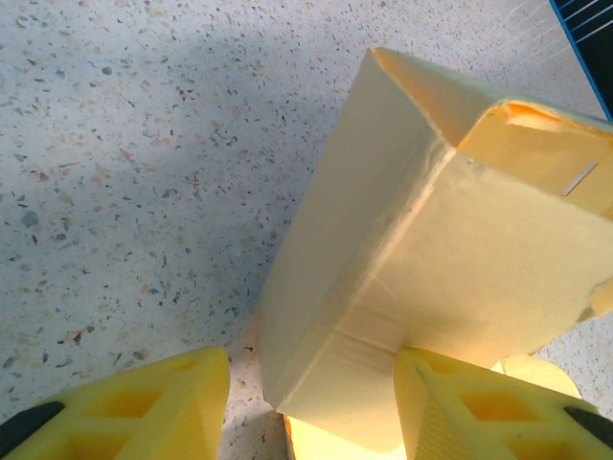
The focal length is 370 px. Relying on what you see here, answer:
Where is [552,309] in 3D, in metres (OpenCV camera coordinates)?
(0.054, 0.017, 0.081)

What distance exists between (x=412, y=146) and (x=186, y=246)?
99 millimetres

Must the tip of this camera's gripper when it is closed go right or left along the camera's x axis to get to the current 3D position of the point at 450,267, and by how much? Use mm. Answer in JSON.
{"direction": "right", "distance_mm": 28}

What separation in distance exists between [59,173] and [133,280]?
4.2 centimetres

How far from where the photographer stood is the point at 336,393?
0.102m

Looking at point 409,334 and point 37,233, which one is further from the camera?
point 37,233

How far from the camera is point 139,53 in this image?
149 mm

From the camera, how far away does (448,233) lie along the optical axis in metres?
0.070

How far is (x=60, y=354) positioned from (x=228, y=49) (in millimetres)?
143

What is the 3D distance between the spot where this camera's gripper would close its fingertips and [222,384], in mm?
22

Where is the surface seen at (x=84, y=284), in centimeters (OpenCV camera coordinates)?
(-7.1, 1.7, 11.8)

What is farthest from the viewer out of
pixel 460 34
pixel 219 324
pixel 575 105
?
pixel 575 105

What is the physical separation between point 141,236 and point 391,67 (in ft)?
0.323

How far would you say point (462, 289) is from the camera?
78 mm

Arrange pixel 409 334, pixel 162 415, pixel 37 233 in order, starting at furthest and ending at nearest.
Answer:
pixel 37 233 → pixel 409 334 → pixel 162 415

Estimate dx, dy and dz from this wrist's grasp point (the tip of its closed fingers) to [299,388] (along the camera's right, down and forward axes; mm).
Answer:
(-3, 9, 8)

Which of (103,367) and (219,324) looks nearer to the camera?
(103,367)

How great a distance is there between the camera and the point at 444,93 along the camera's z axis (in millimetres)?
72

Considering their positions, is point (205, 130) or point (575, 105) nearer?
point (205, 130)

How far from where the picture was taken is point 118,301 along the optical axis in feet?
0.399

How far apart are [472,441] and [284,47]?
0.194 metres

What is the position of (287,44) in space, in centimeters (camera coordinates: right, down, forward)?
(-1.0, -9.9, 19.8)

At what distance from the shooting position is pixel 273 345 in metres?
0.115

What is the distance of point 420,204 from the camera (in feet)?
0.220

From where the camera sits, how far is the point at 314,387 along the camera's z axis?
0.101 m

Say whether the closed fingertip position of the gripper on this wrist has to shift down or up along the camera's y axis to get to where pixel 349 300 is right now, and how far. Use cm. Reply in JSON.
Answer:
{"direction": "up", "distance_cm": 1.9}

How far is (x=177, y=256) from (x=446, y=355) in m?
0.096
